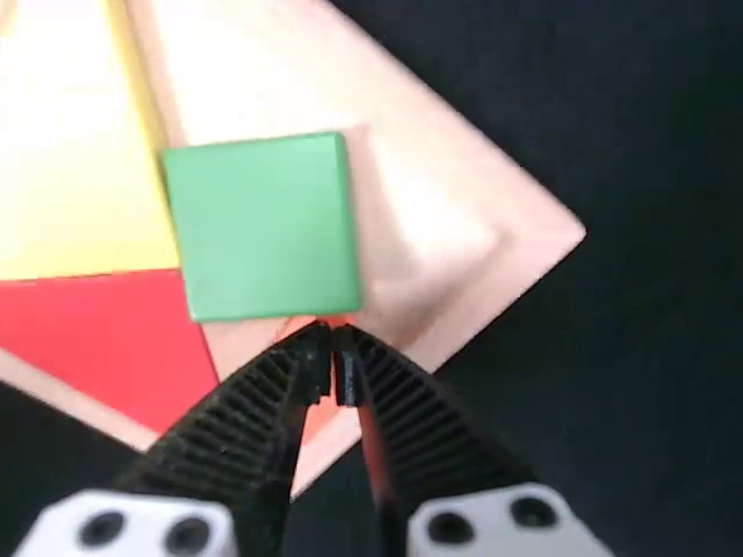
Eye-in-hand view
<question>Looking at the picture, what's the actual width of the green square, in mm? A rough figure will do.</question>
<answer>It measures about 40 mm.</answer>
